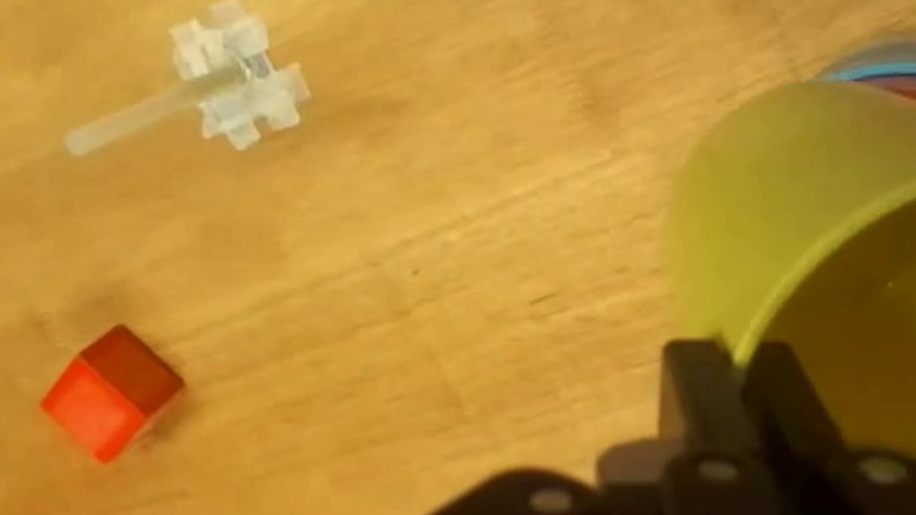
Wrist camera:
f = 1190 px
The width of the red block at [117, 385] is 0.05 meters.
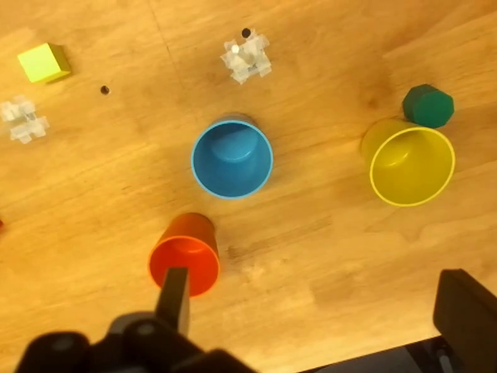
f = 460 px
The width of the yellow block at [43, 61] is 0.04 meters.
